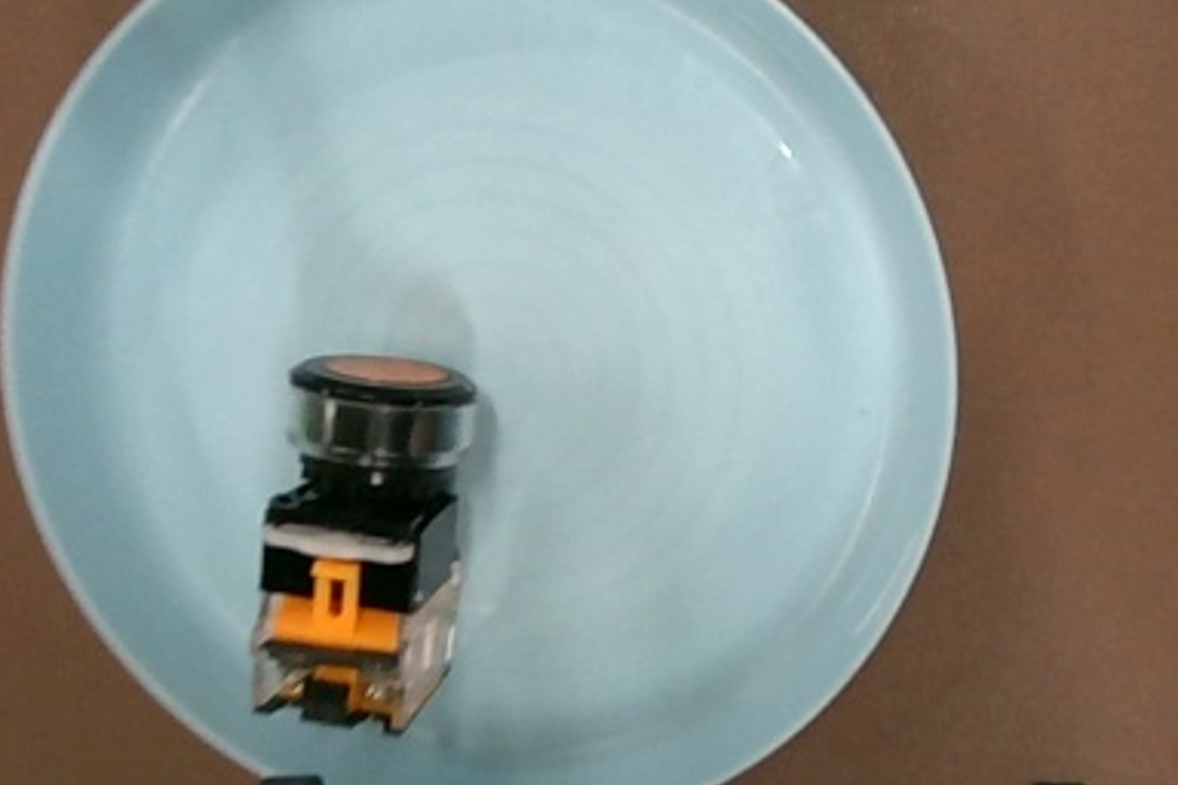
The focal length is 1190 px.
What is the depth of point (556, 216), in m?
0.239
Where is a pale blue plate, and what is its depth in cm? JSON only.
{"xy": [636, 188], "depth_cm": 23.7}
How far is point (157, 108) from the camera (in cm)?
23.3
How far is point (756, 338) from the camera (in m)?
0.240
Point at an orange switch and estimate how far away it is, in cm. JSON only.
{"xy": [366, 541], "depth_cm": 21.6}
